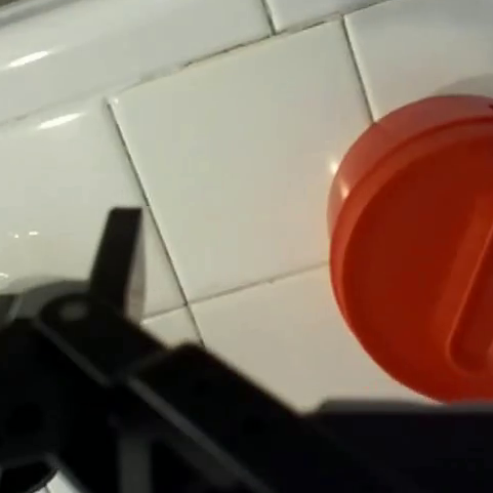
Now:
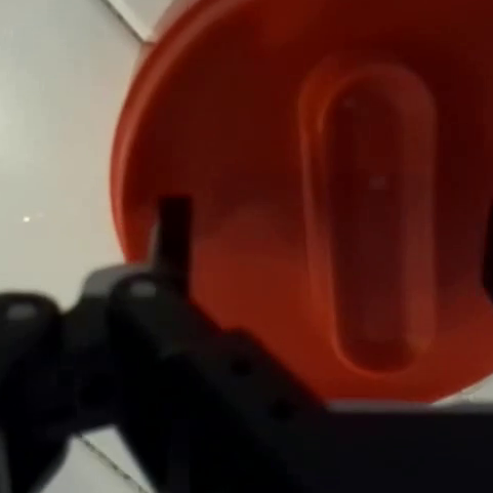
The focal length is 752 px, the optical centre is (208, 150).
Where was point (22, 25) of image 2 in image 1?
[307, 83]
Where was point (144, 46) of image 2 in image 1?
[373, 125]
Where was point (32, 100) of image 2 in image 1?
[290, 130]
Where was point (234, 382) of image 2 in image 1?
on the gripper
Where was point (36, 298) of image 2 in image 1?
on the gripper
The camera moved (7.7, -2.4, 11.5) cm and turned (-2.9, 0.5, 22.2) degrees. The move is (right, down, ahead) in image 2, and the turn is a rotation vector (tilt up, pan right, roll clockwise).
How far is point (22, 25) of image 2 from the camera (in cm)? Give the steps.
Same point in image 1: (307, 83)
Lens distortion: small
Corrected for the turn = (307, 83) rotated by (2.9, -0.5, -22.2) degrees = (261, 14)
Parallax in x = 261 - 22 = 239 px
Pixels from centre = 261 - 208 = 53 px
Depth = (focal length · move right - pixels from centre · move ahead) / parallax = (752 · 7.7 - 53 · 11.5) / 239 = (5790.4 - 609.5) / 239 = 5180.9 / 239 = 21.7 cm
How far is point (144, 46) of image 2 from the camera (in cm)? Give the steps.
Same point in image 1: (373, 125)
Lens distortion: small
Corrected for the turn = (373, 125) rotated by (2.9, -0.5, -22.2) degrees = (338, 28)
Parallax in x = 338 - 144 = 194 px
Pixels from centre = 338 - 208 = 130 px
Depth = (focal length · move right - pixels from centre · move ahead) / parallax = (752 · 7.7 - 130 · 11.5) / 194 = (5790.4 - 1495) / 194 = 4295.4 / 194 = 22.1 cm
